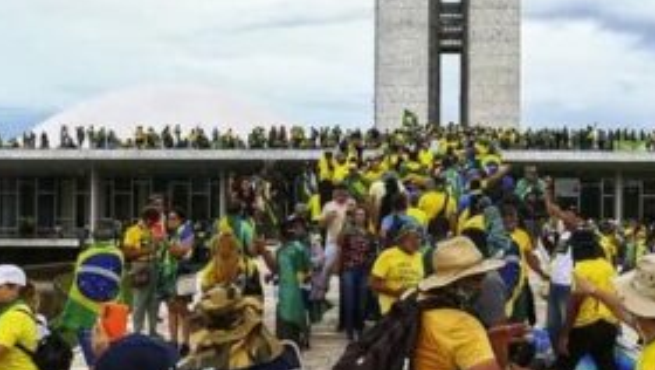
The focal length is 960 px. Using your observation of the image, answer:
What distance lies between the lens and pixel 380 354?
10.7 feet

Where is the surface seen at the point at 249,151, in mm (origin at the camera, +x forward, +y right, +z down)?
(35969, -2777, -1246)

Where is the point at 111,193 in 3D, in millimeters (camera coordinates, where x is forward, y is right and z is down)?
(41328, -8776, 339)

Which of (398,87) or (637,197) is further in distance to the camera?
(398,87)

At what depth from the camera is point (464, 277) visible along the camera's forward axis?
326cm

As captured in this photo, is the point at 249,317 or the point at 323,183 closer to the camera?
the point at 249,317

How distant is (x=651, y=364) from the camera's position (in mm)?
2949

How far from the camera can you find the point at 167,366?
2.36 meters

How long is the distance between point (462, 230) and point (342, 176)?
4.66 meters

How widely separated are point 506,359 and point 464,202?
6708 millimetres

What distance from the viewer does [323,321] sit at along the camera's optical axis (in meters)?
11.7

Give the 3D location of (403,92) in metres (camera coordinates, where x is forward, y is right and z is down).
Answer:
(49.82, 4.02, -4.81)

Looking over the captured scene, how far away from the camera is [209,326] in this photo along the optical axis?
3.01 meters

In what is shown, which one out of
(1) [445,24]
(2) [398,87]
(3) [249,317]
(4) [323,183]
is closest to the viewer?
(3) [249,317]

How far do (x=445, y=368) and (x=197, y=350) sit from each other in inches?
32.3

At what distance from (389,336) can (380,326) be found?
0.19 ft

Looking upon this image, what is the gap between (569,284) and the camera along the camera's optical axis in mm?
7397

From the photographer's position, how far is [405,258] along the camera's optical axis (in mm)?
6006

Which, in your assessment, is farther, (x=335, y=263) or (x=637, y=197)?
(x=637, y=197)

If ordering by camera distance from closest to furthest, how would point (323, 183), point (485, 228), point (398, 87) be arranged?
point (485, 228)
point (323, 183)
point (398, 87)

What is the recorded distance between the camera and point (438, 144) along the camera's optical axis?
711 inches

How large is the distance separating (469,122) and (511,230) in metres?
41.9

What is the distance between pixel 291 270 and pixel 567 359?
2751 millimetres
